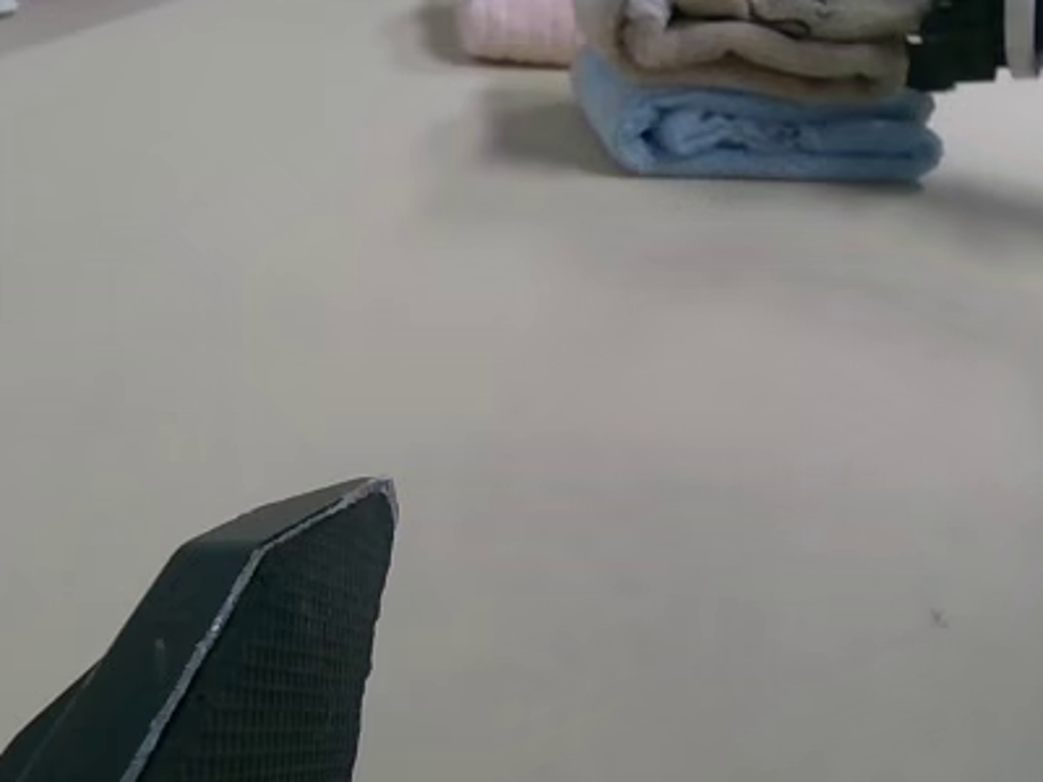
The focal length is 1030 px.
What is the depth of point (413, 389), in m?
0.28
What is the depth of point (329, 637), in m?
0.09
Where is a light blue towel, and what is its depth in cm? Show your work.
Pixel: (655, 131)
Opposite edges: (582, 108), (939, 153)
Span in pixels = sqrt((939 - 582)^2 + (153 - 108)^2) = 360 px
Physical span ≈ 16.3 cm
Depth = focal length * physical span / span in pixels = 1030 * 16.3 / 360 = 46.6 cm
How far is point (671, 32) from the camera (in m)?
0.42
